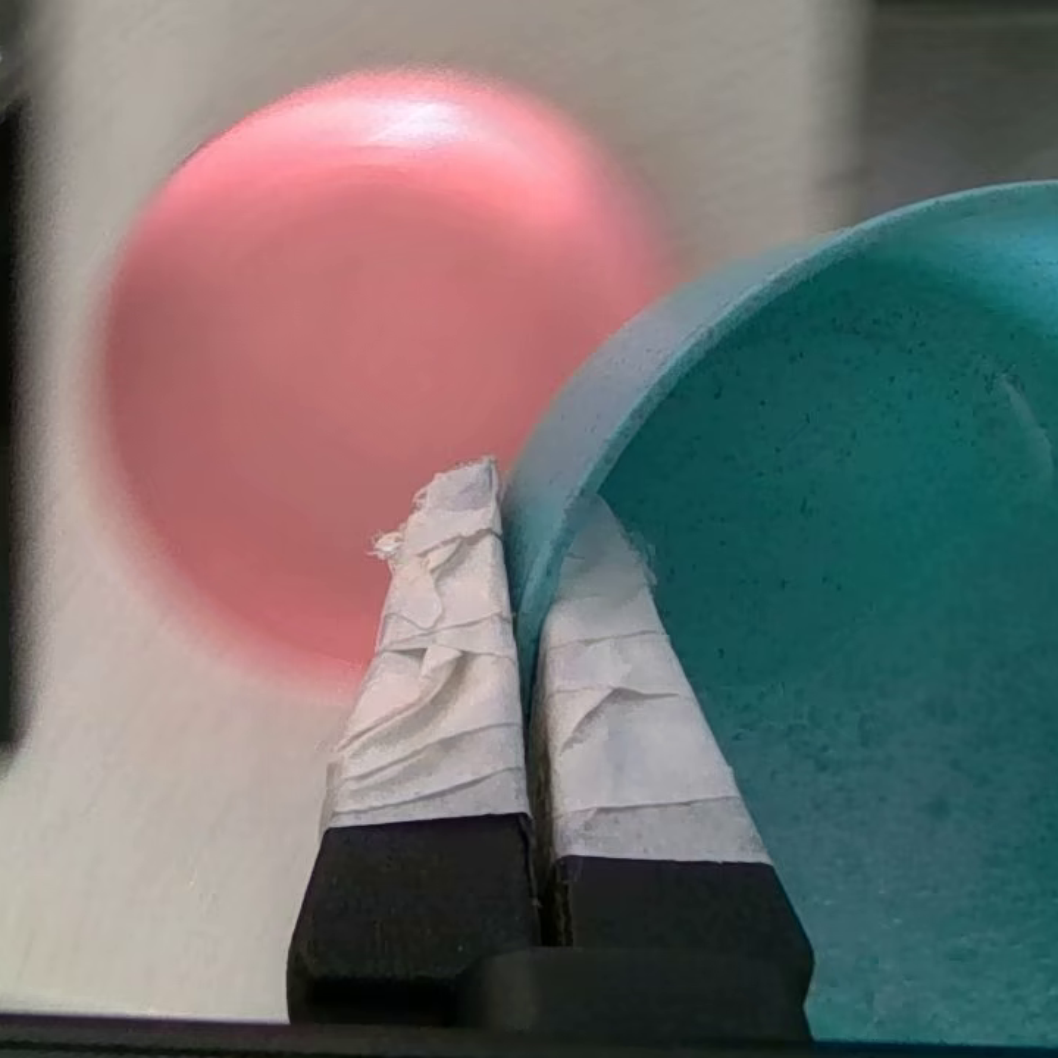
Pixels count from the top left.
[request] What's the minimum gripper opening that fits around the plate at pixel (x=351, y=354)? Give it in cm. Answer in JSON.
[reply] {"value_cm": 19.8}
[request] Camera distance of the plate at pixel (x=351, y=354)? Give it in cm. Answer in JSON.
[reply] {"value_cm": 33.8}
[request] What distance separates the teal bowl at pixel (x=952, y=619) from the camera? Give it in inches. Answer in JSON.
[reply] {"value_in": 7.3}
